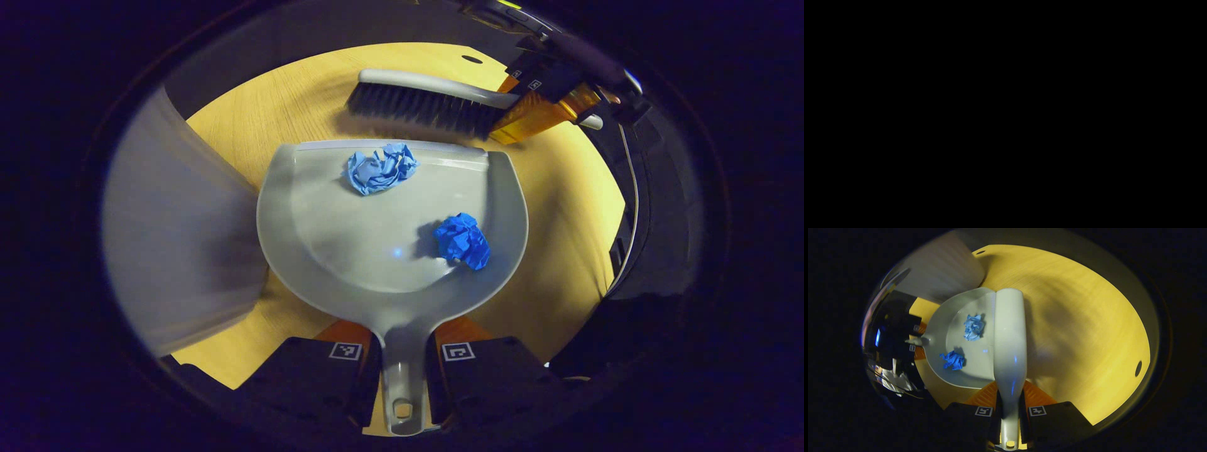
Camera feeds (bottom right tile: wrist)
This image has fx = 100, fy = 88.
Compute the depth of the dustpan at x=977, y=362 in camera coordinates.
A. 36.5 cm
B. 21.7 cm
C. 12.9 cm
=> B.
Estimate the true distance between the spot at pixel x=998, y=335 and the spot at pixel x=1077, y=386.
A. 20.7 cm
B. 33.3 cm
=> A.
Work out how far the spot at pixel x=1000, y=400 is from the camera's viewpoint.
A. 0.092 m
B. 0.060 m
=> A.
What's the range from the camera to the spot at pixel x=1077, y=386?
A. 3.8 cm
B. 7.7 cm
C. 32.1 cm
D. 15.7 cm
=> D.
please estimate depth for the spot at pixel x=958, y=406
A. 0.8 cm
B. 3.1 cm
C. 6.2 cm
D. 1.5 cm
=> C.
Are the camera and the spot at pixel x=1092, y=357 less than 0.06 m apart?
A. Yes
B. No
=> B.
